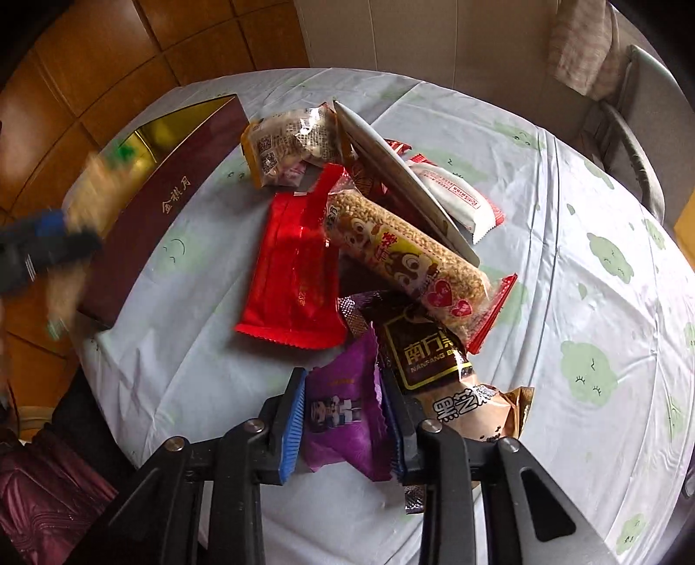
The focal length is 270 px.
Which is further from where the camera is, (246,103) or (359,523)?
(246,103)

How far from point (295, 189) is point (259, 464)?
19.5 cm

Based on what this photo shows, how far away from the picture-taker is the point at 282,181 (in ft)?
0.631

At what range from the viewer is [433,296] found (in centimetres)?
11.5

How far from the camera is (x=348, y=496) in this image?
116 millimetres

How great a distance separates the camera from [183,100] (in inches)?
16.39

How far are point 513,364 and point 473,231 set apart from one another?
0.087 m

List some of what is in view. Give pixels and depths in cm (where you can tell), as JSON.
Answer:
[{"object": "brown packet", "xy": [417, 352], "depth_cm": 11.9}, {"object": "purple snack packet", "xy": [348, 409], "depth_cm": 9.7}, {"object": "chair", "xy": [639, 131]}, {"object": "white packet", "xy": [461, 196], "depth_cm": 15.9}, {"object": "red packet", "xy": [296, 270], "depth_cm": 15.1}, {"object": "clear-and-orange packet", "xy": [291, 144]}]

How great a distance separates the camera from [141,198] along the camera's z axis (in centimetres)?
16.5

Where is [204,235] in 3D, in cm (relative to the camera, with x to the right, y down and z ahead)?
(-11.5, -5.7, 19.8)

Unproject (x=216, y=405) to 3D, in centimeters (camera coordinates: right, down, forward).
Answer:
(-7.7, 6.3, 14.2)

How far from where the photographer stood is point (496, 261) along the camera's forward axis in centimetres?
15.9

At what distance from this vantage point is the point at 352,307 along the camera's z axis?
0.477 feet

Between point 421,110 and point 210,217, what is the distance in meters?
0.253

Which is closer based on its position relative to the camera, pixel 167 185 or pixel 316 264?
pixel 316 264

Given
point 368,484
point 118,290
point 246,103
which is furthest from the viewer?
point 246,103

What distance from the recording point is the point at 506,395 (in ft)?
0.344

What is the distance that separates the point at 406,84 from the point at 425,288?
33.8 cm
